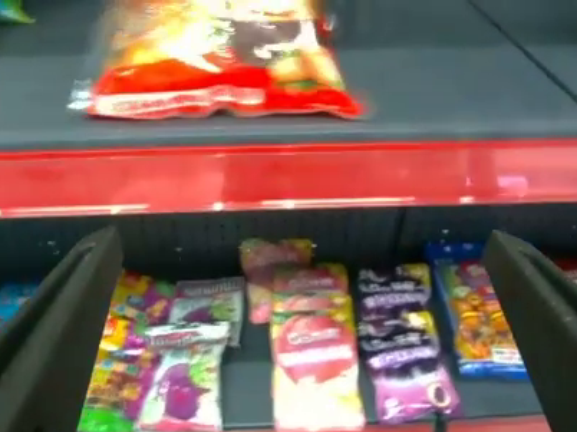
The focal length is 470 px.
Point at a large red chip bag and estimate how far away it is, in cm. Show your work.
Pixel: (208, 56)
Opposite edges: (106, 59), (333, 59)
Span in the image = 333 - 106 = 227 px
True span ≈ 14.9 cm
Depth = focal length * true span / span in the image = 470 * 14.9 / 227 = 30.9 cm
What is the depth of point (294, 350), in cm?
62.9
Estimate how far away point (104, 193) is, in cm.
29.5
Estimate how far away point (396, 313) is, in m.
0.69
